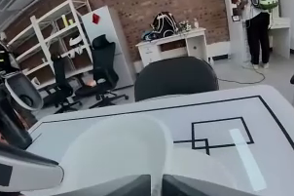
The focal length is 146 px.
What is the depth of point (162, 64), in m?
0.737
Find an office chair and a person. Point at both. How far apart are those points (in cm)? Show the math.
Office chair: at (176, 77), depth ≈ 70.4 cm
Person: at (257, 11), depth ≈ 166.6 cm
Difference across the image ≈ 176.5 cm
Depth difference = 166.6 − 70.4 = 96.2 cm
Distance = √(difference across the image² + depth difference²) = √(176.5² + 96.2²) = 201.0 cm
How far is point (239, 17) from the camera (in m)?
2.076
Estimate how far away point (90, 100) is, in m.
2.704
